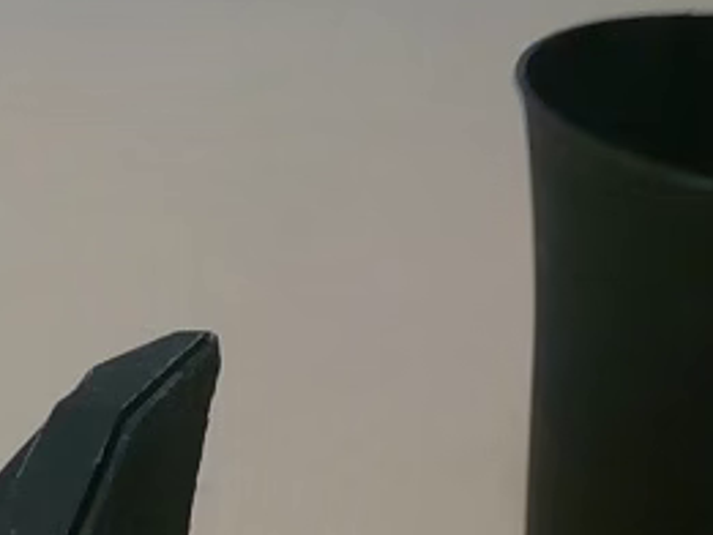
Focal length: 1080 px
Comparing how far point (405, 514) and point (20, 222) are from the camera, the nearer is point (405, 514).
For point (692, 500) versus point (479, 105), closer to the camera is point (692, 500).
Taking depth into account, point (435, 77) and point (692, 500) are 363 millimeters apart.
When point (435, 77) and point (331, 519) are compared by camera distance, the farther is point (435, 77).
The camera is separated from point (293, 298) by 324 millimeters.
